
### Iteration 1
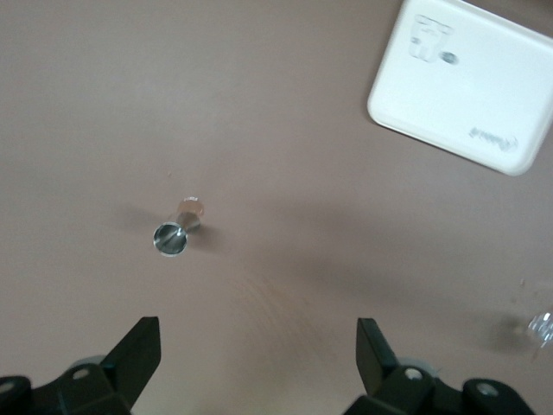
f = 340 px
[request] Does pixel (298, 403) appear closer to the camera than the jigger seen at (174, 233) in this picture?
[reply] No

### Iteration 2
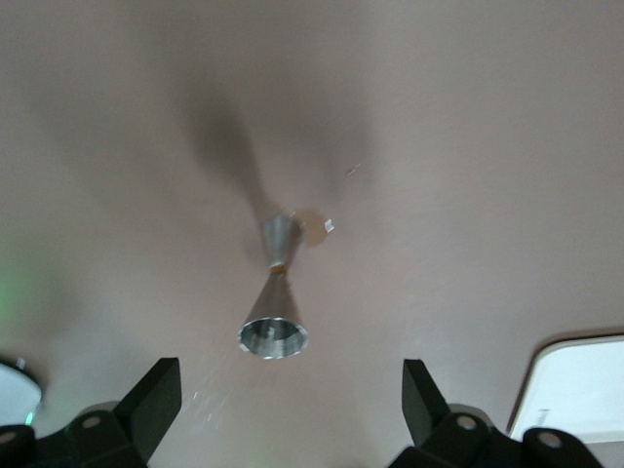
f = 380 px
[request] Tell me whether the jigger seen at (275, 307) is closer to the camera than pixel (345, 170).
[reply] Yes
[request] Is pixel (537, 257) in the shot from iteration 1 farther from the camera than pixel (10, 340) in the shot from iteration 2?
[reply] Yes

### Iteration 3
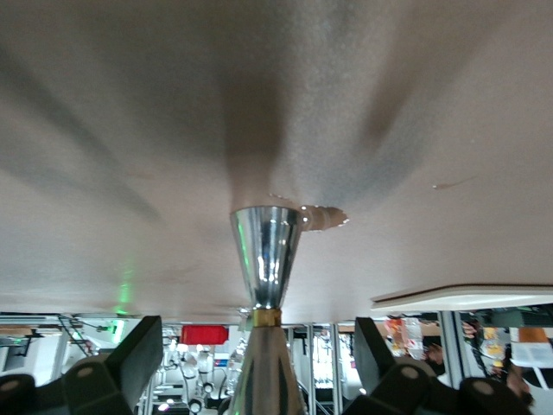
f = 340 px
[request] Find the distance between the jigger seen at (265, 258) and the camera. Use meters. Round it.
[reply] 0.16 metres
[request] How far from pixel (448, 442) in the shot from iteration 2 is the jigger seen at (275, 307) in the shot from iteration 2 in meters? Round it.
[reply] 0.17 metres

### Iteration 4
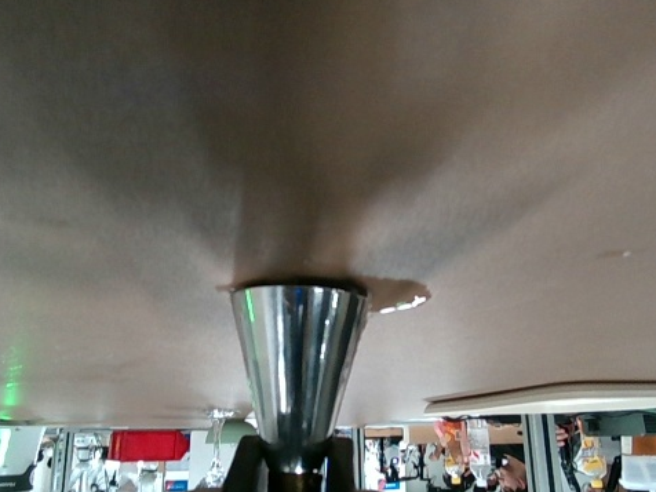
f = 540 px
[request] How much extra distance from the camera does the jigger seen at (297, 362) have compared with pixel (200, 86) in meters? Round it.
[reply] 0.07 metres
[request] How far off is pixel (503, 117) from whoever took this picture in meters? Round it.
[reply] 0.07 metres
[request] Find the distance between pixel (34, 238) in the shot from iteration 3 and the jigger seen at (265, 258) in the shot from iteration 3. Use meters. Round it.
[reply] 0.16 metres
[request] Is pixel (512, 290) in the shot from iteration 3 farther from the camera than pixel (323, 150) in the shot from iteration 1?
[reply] No
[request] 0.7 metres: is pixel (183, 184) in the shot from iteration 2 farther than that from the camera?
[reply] No
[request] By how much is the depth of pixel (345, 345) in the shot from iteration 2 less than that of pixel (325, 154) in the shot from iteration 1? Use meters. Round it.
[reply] 0.11 metres
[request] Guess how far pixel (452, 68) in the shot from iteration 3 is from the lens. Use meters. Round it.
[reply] 0.08 metres
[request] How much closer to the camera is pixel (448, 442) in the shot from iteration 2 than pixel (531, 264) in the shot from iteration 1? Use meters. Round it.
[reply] 0.53 metres
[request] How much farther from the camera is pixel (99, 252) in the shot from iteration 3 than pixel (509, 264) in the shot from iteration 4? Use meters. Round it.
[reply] 0.12 metres
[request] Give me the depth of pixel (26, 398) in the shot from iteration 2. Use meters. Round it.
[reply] 0.50 metres
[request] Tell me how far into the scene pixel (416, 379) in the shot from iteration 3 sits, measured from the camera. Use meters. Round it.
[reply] 0.10 metres
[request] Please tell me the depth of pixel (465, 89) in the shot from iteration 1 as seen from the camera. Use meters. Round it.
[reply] 0.56 metres
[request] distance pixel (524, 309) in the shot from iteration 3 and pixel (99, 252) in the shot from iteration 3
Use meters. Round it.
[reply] 0.86 metres
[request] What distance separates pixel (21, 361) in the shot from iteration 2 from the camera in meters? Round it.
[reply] 0.48 metres
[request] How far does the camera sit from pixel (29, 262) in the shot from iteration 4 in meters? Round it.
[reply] 0.13 metres
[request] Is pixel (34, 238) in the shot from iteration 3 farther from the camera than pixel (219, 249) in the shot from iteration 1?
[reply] No
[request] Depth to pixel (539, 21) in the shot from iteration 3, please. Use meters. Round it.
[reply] 0.07 metres
